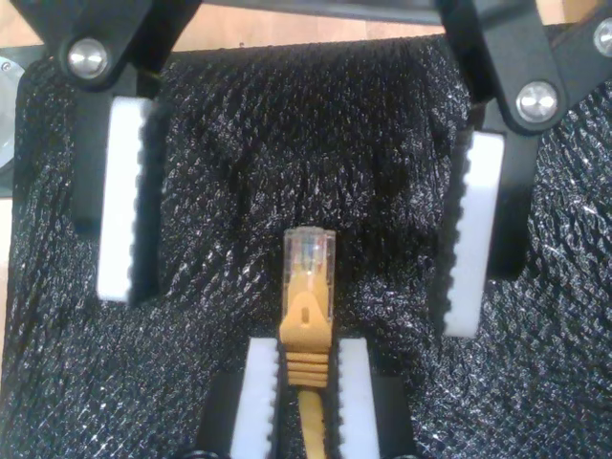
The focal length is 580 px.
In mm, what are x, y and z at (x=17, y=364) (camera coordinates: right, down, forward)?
(-205, 95, 407)

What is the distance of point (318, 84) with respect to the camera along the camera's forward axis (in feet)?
1.390

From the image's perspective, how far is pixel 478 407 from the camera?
373 mm

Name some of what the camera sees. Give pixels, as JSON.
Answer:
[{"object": "clear plug", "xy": [308, 252]}]

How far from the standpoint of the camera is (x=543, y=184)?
0.396 meters

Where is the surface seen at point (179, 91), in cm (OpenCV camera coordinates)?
(-9.8, -10.0, 43.0)

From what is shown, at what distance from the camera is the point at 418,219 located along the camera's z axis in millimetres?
399

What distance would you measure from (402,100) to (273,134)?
0.094m

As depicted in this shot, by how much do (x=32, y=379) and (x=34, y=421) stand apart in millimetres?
28

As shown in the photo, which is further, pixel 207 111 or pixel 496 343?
pixel 207 111

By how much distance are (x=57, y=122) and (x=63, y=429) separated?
0.716 ft

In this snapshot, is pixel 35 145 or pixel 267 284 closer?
pixel 267 284

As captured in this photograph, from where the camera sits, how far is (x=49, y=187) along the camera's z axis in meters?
0.425

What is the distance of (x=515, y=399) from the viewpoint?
37.2 centimetres

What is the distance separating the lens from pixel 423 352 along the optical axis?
15.08 inches

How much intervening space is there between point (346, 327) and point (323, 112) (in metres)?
0.153

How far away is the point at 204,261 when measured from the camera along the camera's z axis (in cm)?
40.5

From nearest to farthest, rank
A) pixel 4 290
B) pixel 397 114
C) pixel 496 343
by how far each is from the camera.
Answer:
pixel 496 343 < pixel 397 114 < pixel 4 290
